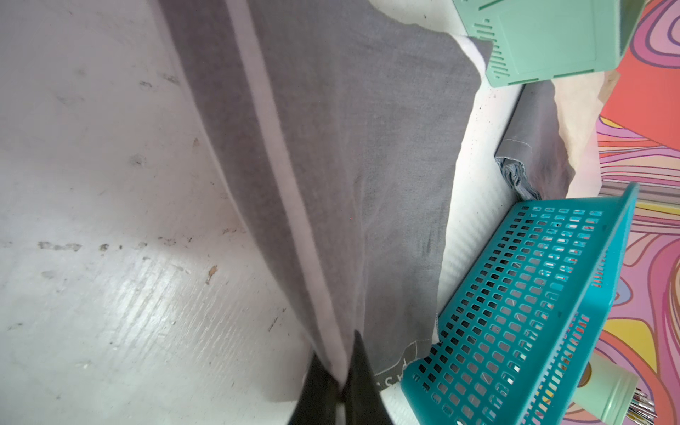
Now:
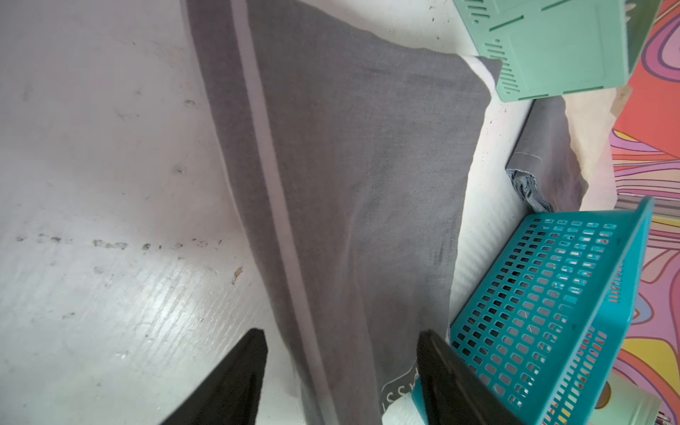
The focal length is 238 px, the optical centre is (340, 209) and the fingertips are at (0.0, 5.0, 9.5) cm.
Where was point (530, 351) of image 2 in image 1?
[517, 339]
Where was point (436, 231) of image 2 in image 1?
[424, 221]
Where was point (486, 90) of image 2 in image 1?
[476, 74]
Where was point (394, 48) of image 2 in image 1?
[389, 22]
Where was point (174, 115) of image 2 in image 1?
[128, 99]
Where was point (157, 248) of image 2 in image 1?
[117, 248]
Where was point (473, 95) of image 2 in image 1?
[463, 78]
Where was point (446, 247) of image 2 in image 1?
[434, 238]
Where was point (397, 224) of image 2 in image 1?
[386, 216]
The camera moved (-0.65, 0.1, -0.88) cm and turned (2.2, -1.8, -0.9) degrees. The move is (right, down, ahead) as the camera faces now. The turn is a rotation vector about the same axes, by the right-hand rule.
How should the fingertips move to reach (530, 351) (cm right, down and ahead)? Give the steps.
Match in image 1: (517, 339)
Lens distortion: small
Corrected for the turn = (517, 339) rotated by (-2.2, 1.8, 0.9) degrees = (531, 358)
Shift in y = 358 - 351 = 7 px, too small to triangulate
Depth by eye ~ 21.6 cm
Right of the camera ~ 17.3 cm
Down from the camera ~ 12.2 cm
From the fingertips = (right, down, depth) - fingertips = (17.3, 12.2, 21.6) - (0.0, 5.0, 9.5) = (17.3, 7.2, 12.1) cm
Between the fingers? no
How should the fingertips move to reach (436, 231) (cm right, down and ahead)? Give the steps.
Match in image 1: (424, 221)
Lens distortion: small
Corrected for the turn = (424, 221) rotated by (-2.2, 1.8, 0.9) degrees = (432, 232)
Shift in x = 432 - 436 = -4 px, too small to triangulate
Depth by eye ~ 20.3 cm
Right of the camera ~ 8.2 cm
Down from the camera ~ 1.7 cm
From the fingertips = (right, down, depth) - fingertips = (8.2, 1.7, 20.3) - (0.0, 5.0, 9.5) = (8.2, -3.3, 10.8) cm
Between the fingers? no
